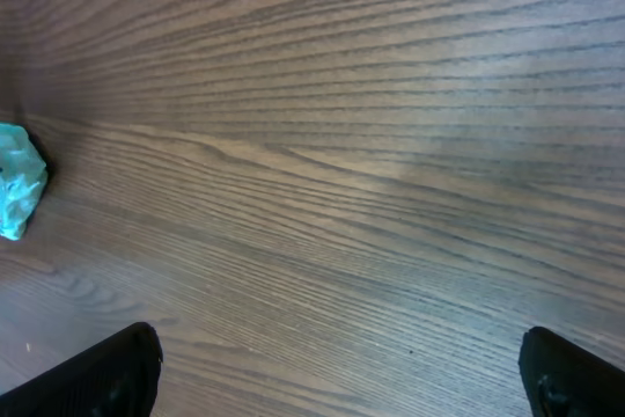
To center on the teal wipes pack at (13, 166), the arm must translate left.
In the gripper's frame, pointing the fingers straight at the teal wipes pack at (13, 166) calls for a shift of 0.307 m left and 0.036 m down.
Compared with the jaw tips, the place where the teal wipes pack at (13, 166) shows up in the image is higher.
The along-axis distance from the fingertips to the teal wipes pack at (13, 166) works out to 0.249 m.
